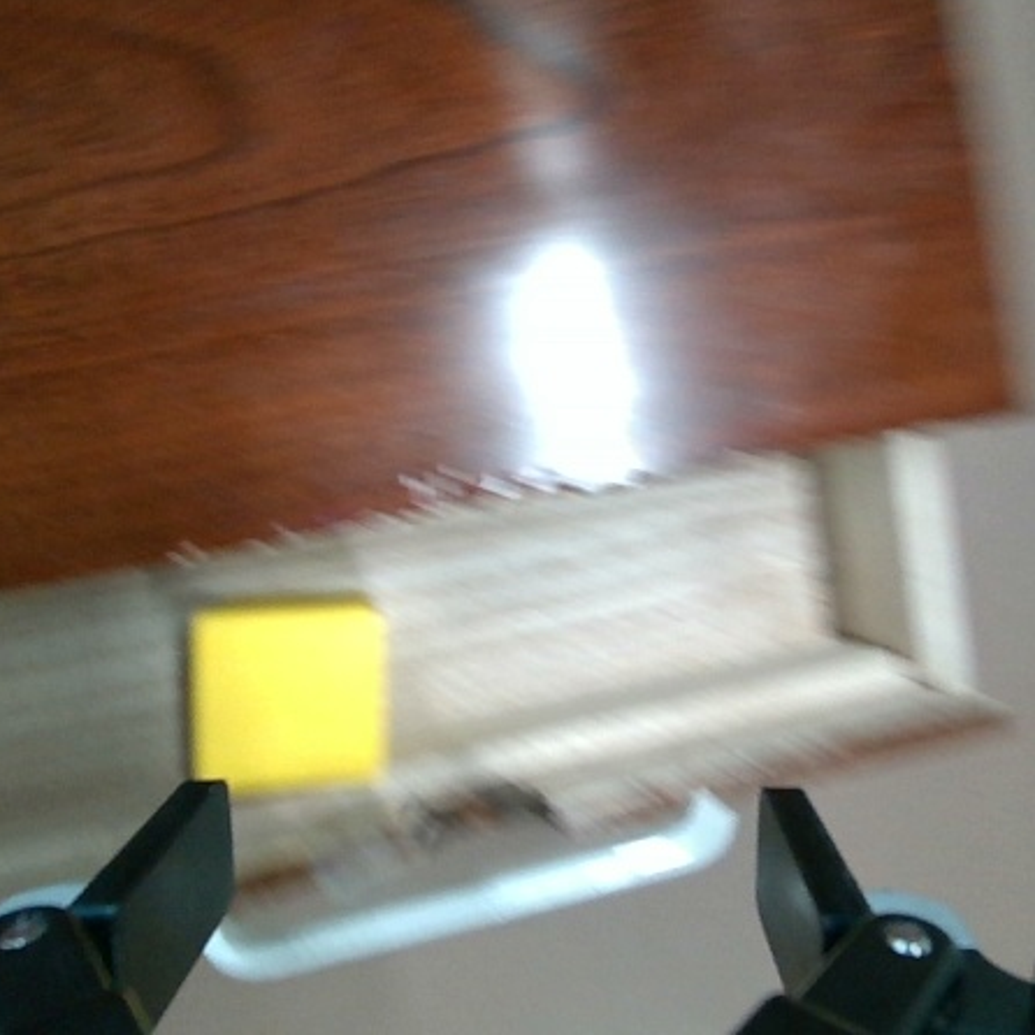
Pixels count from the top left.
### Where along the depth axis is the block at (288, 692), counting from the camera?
10.4 inches

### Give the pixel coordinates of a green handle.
The camera can't see the green handle from here.

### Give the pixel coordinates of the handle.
(511, 880)

